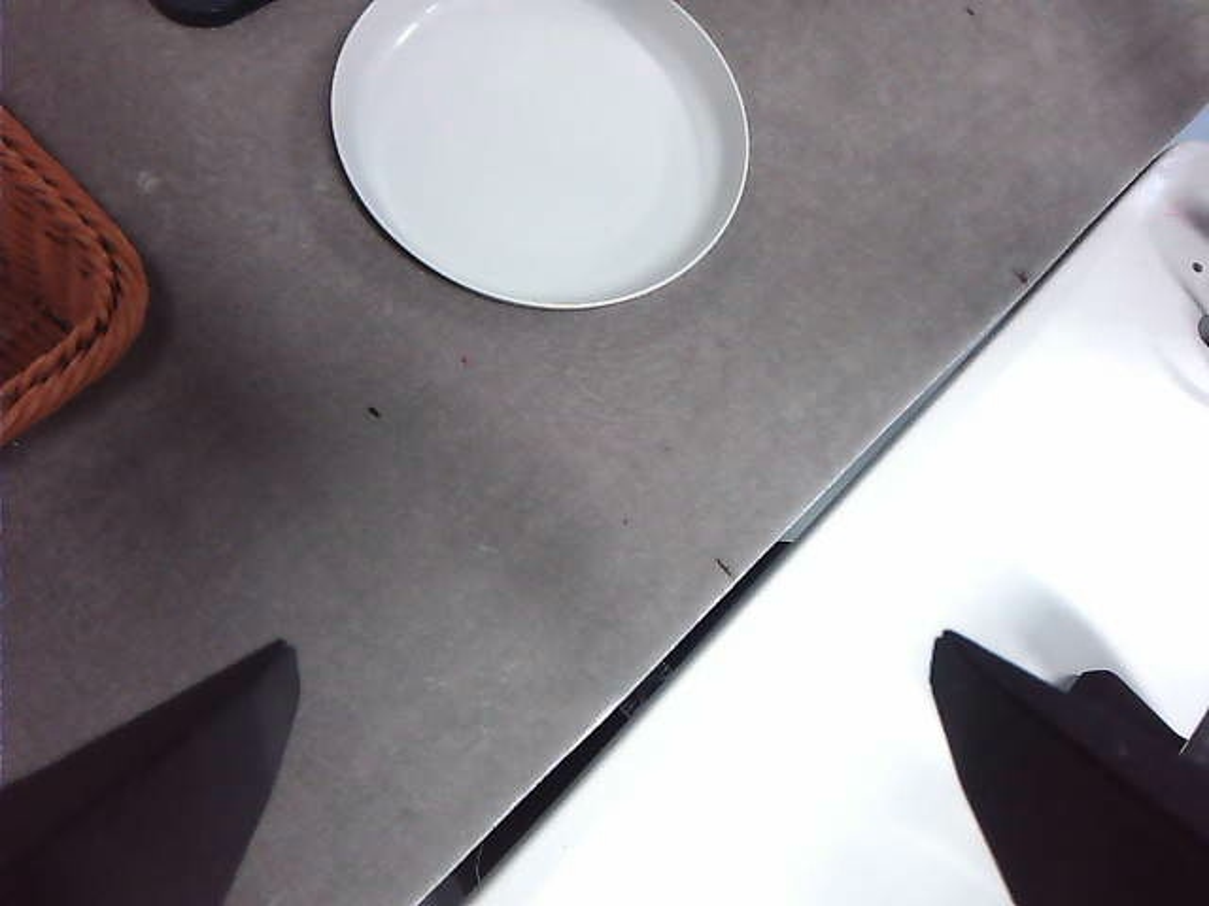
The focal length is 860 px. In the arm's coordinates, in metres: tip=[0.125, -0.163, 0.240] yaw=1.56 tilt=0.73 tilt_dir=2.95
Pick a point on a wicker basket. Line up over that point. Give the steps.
Wicker basket: at (72, 282)
Going straight down, the gripper lands at: (530, 735)
Gap right in the image ≈ -0.168 m
Gap up in the image ≈ 0.149 m
Image right, in the arm's axes = (cos(yaw), sin(yaw)) = (cos(1.56), sin(1.56)) = (0.011, 1.000)
Image up, in the arm's axes = (-sin(yaw), cos(yaw)) = (-1.000, 0.011)
Move = gap right · image right + gap up · image up = -0.168 · (0.011, 1.000) + 0.149 · (-1.000, 0.011) = (-0.151, -0.166) m
Target = tip + move = (0.125, -0.163) + (-0.151, -0.166) = (-0.026, -0.329) m
Distance to move = √((-0.151)² + (-0.166)²) = 0.224 m
Lined up before the move (within 0.02 m)? 0.224 ≥ 0.02, so no
